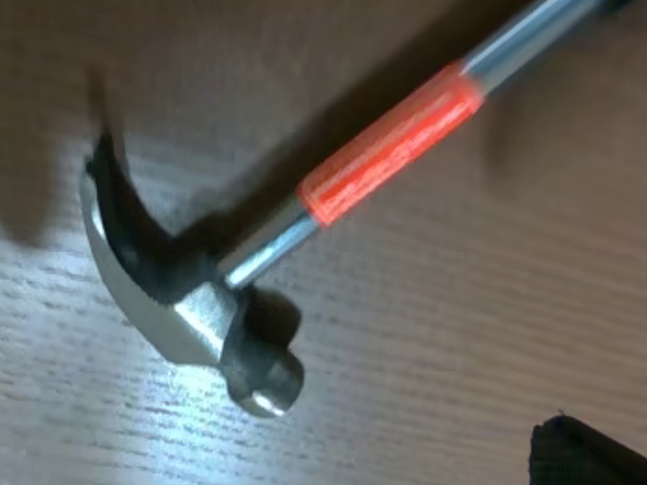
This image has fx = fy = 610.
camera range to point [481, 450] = 0.168 meters
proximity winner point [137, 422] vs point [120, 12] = Point [120, 12]
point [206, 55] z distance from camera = 0.107 meters
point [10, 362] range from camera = 0.129 meters
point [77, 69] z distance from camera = 0.104 meters
